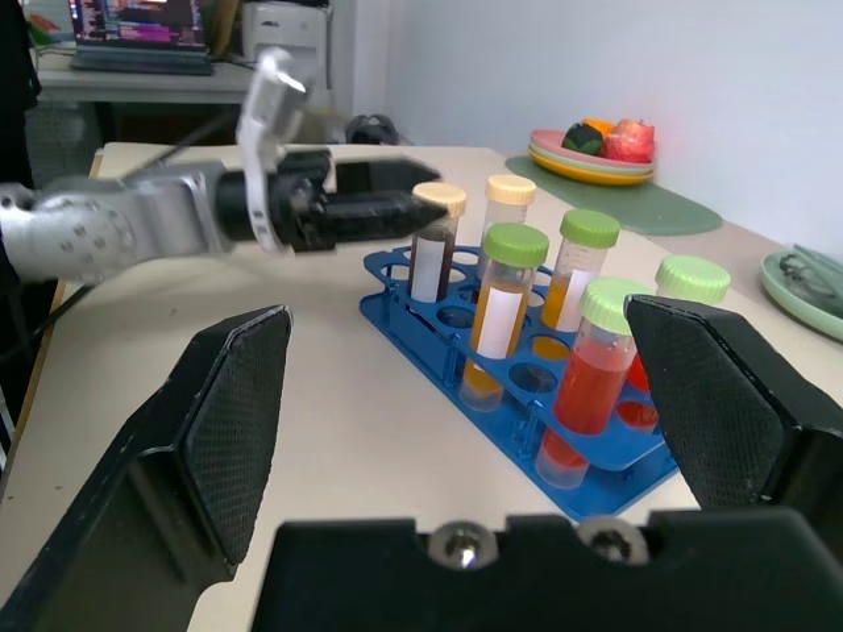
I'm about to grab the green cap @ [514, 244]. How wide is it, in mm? 34
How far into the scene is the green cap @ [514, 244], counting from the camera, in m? 0.280
